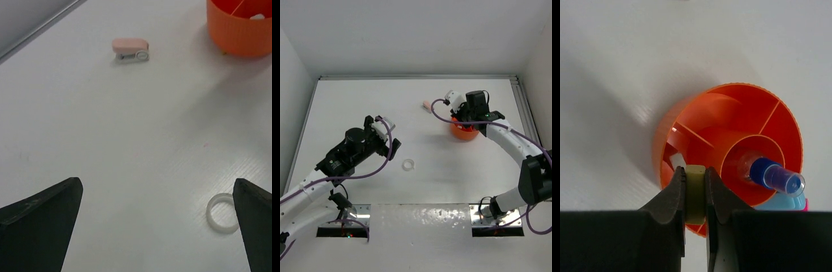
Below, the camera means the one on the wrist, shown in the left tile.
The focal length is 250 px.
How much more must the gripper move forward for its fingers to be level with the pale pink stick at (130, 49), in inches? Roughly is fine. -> 14 inches
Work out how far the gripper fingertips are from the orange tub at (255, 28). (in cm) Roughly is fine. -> 35 centimetres
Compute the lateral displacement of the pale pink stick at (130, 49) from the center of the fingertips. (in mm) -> left 56 millimetres
